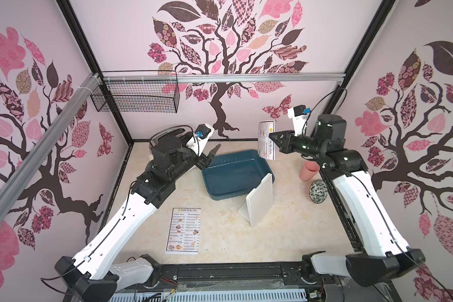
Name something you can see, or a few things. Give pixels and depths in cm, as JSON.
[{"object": "white acrylic menu holder", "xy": [261, 197], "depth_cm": 89.1}, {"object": "black wire basket", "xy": [159, 96], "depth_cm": 81.7}]
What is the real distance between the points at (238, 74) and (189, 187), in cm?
63.1
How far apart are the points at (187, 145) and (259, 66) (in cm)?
61.8
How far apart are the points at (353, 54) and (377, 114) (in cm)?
31.0
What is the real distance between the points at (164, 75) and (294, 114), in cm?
66.1
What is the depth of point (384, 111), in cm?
75.8
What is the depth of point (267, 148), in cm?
69.8
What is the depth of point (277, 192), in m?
0.997
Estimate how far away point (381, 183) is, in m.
0.777
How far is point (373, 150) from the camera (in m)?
0.815
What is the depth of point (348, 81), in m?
0.949
